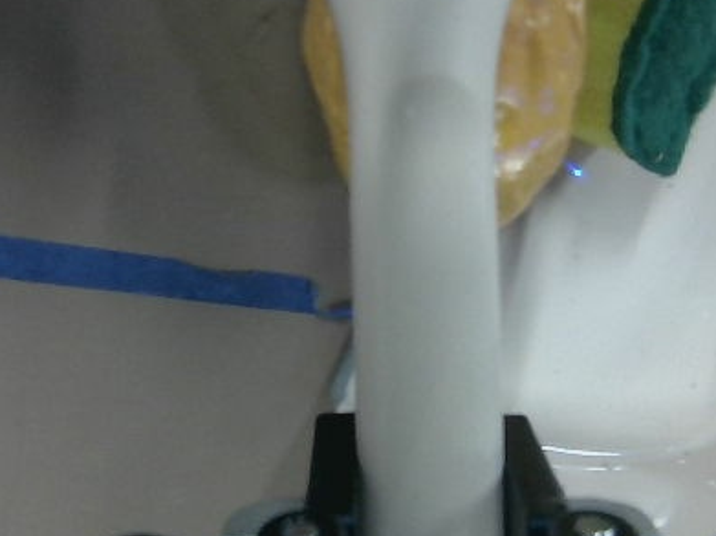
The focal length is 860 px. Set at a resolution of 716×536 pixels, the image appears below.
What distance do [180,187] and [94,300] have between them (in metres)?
0.03

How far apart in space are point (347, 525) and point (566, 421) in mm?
151

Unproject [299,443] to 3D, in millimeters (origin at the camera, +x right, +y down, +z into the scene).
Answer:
(-16, 48, 235)

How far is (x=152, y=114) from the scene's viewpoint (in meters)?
0.20

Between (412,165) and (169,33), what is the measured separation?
0.286 feet

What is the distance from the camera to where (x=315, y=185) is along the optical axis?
0.22m

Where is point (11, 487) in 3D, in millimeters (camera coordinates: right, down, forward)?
(-83, 53, 206)

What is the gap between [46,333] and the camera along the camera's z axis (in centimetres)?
20.0

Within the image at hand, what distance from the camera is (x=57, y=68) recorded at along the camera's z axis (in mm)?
186

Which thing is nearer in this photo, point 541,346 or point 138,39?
point 138,39

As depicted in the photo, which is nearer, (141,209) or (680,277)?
(141,209)

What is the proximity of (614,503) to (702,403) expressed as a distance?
17.1cm

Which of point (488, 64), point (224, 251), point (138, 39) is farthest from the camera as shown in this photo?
point (224, 251)

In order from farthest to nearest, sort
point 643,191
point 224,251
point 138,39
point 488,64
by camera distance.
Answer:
point 643,191, point 224,251, point 138,39, point 488,64

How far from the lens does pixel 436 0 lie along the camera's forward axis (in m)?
0.13

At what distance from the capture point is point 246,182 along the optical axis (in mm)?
210

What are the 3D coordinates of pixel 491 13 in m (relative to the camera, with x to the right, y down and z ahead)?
(0.021, -0.041, 0.137)

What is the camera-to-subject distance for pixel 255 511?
0.12 metres

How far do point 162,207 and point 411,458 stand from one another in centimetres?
9.9

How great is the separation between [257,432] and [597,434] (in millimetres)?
105

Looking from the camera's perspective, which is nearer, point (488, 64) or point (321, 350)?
point (488, 64)

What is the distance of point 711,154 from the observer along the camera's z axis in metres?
0.25

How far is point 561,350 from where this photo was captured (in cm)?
25.1
